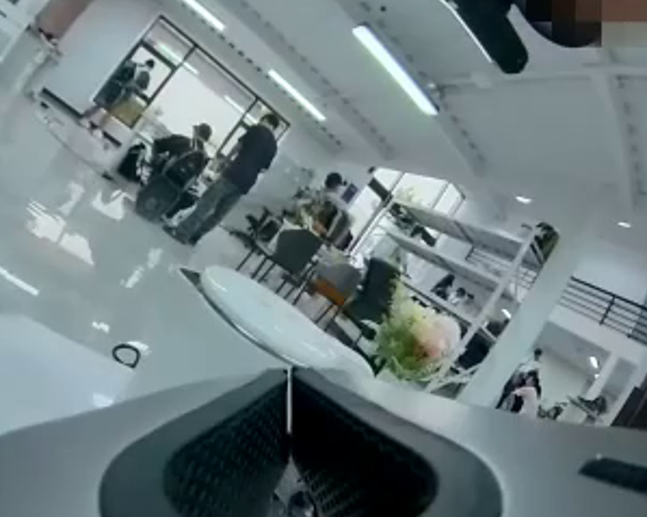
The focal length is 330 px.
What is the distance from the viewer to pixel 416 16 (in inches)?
98.92

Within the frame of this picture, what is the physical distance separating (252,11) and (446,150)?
142.80 inches

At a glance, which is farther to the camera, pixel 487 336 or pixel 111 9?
pixel 111 9

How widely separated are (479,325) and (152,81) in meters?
5.862

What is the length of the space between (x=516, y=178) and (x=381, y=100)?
7.097 feet

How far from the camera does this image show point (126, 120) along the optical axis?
4620mm

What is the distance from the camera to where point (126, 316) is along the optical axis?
151.2cm

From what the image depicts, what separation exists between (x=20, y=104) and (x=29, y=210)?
278.7 centimetres

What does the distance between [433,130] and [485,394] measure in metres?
3.397

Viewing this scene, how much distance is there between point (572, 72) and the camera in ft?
6.374

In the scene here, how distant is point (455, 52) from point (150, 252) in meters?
3.344

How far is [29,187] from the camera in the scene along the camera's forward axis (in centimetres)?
170.6

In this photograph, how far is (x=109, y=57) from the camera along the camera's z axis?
4.237 metres

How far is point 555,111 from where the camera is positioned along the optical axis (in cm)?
256.2

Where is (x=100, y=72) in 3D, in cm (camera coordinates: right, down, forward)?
(-384.2, -312.1, 427.1)

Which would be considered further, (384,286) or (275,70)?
(275,70)

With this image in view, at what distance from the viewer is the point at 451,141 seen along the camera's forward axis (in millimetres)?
3937

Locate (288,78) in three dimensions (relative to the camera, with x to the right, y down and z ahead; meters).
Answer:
(-0.550, -2.996, 4.888)

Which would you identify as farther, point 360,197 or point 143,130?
point 360,197

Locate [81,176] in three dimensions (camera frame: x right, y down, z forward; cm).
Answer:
(-233.7, -73.3, 258.5)

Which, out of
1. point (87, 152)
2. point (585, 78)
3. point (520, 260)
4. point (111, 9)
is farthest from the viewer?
point (111, 9)

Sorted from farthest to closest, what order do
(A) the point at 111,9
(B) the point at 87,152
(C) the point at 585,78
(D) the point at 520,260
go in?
1. (A) the point at 111,9
2. (B) the point at 87,152
3. (D) the point at 520,260
4. (C) the point at 585,78

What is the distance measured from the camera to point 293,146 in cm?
559.6
